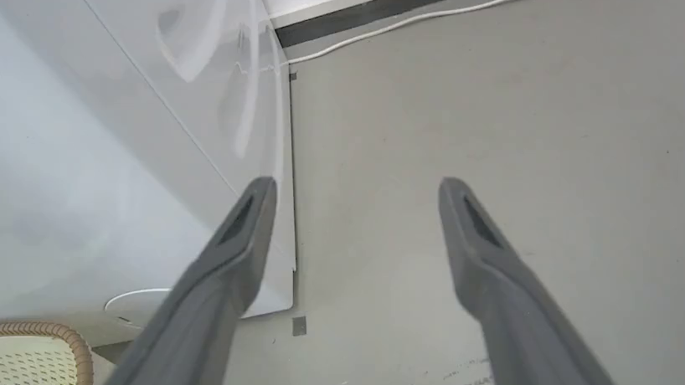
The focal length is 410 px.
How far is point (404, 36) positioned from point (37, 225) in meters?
0.624

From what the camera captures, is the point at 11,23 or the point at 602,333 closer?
the point at 11,23

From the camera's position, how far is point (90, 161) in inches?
9.32

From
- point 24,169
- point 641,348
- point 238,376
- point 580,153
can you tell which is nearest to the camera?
point 24,169

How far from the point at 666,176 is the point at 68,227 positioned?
597 mm

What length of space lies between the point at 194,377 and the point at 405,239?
455mm

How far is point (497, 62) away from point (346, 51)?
10.57 inches

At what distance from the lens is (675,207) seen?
445 millimetres

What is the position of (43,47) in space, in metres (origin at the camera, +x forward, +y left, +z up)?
(0.181, 0.136, 0.066)

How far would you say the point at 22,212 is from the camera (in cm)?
26.8

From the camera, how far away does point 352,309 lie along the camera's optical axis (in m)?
0.476

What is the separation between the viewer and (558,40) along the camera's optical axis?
622mm

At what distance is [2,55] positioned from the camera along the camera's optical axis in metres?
0.178

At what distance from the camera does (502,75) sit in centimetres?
61.3

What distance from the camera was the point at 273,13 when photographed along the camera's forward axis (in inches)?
29.20

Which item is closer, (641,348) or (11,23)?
(11,23)

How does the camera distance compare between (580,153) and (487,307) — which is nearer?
(487,307)

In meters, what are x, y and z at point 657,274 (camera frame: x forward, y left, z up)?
(0.415, -0.320, -0.083)

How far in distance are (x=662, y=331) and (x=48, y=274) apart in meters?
0.548

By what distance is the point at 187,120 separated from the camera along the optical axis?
0.304 meters

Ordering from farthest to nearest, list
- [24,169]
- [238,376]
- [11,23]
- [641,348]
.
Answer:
[238,376], [641,348], [24,169], [11,23]

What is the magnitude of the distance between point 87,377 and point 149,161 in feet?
0.670

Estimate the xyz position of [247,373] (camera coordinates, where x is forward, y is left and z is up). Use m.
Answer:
(0.466, 0.106, -0.199)
